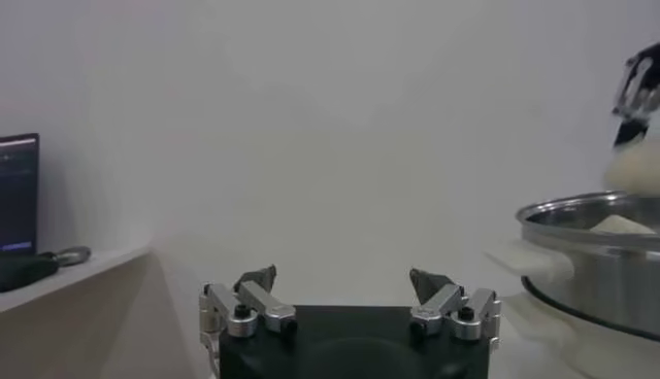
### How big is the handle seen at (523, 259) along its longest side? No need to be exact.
7 cm

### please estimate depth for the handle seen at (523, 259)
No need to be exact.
30 cm

